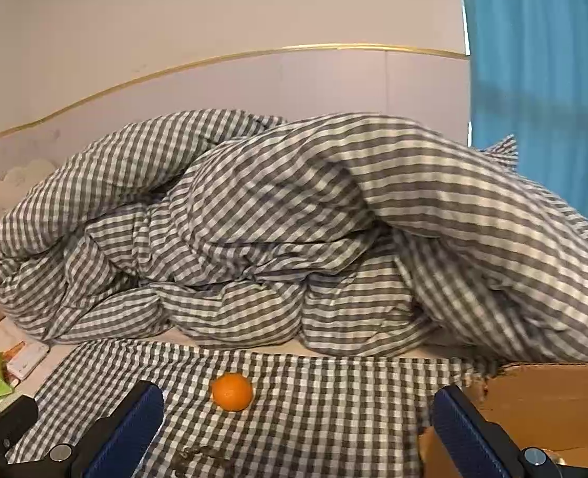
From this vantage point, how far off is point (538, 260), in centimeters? 24.3 centimeters
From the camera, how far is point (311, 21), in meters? 1.040 meters
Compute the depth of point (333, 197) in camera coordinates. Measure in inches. 15.5 inches
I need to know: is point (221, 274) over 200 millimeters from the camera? Yes
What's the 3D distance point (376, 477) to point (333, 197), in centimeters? 33.2 centimeters
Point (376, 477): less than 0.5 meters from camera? Yes
